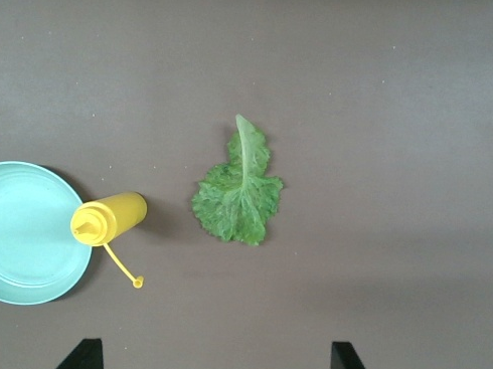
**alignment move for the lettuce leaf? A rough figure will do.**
Right 10 mm; up 40 mm

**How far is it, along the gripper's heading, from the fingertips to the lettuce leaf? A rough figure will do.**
365 mm

